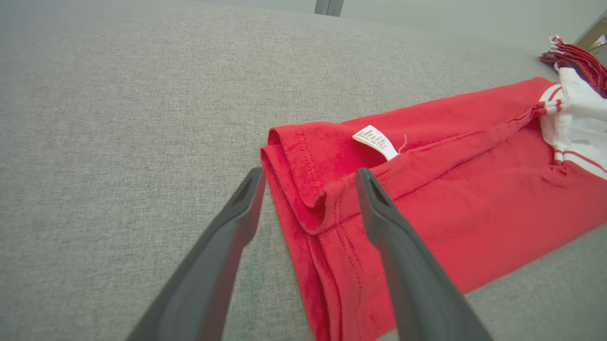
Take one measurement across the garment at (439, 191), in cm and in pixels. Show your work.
Actual span ≈ 15.5 cm
Endpoints: (414, 105), (469, 290)
Span in the image = √((469 − 414)² + (290 − 105)²) = 193 px
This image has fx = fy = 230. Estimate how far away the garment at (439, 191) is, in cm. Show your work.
Depth = focal length × actual span / span in the image = 230 × 15.5 / 193 = 18.5 cm
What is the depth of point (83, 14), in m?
0.248
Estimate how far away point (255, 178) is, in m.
0.094
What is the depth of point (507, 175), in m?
0.199
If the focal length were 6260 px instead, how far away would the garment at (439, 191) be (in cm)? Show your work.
Depth = focal length × actual span / span in the image = 6260 × 15.5 / 193 = 502.7 cm
